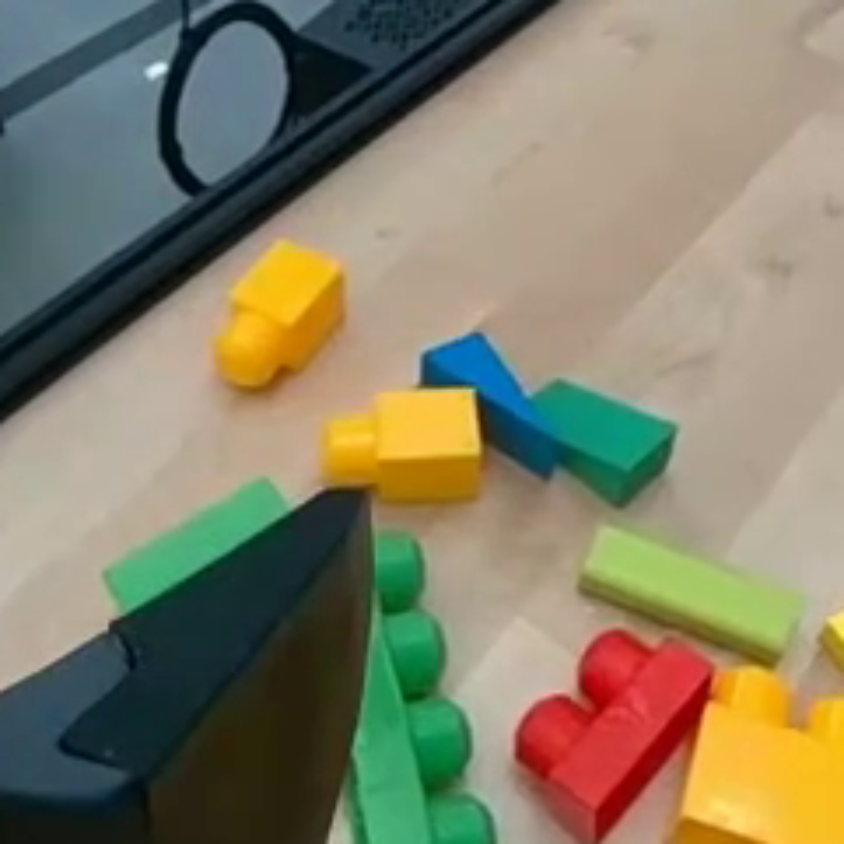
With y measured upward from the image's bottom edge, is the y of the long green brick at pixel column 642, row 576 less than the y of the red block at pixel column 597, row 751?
No
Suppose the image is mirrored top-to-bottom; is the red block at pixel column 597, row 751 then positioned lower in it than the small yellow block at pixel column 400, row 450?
No
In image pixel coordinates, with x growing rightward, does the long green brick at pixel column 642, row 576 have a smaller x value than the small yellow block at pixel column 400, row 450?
No
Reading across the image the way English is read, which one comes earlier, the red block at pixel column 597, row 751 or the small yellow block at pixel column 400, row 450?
The small yellow block
